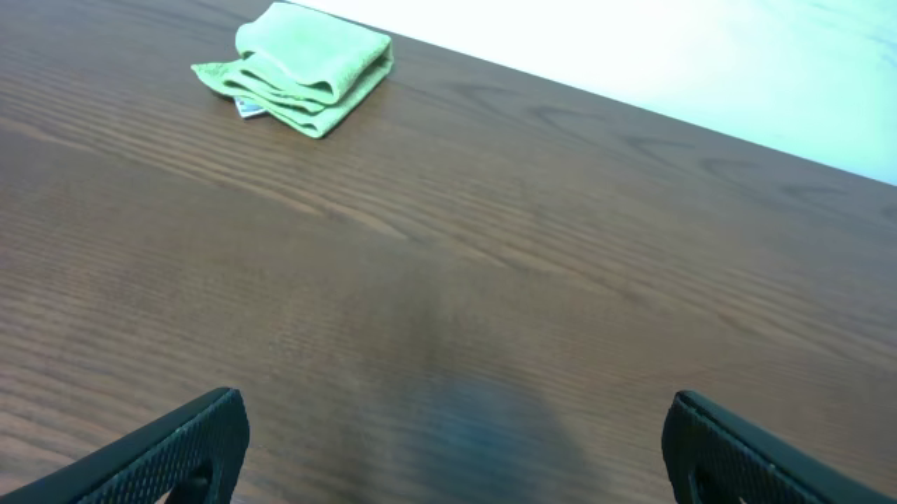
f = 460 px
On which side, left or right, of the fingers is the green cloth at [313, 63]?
Left, that's it.
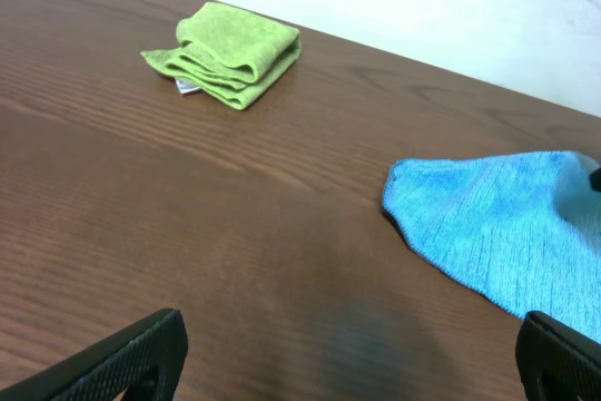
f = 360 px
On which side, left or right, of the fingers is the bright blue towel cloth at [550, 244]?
Right, that's it.
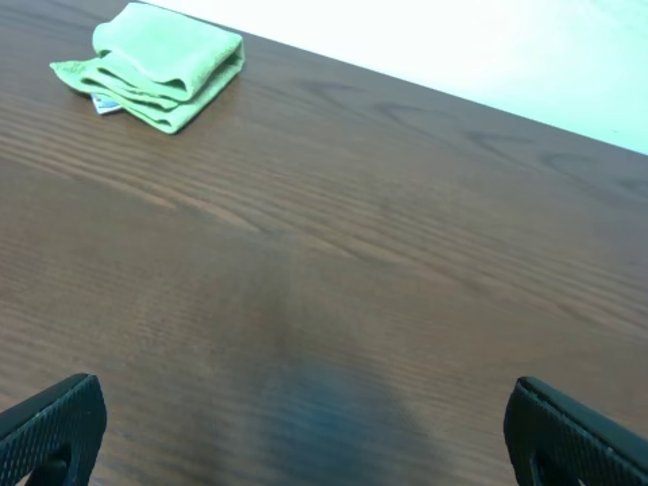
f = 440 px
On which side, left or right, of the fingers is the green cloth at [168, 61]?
Left, that's it.
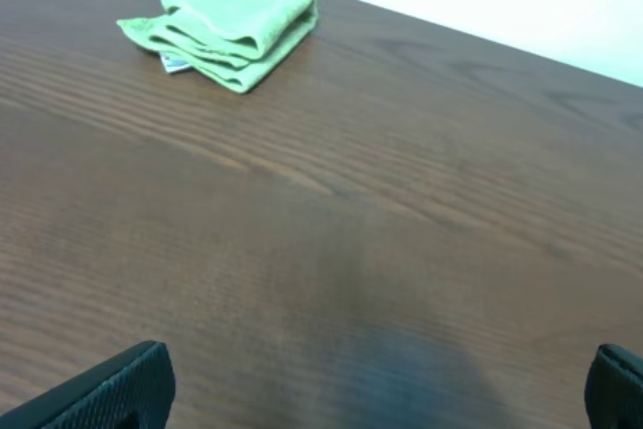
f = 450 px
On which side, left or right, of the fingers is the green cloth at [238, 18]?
Left, that's it.
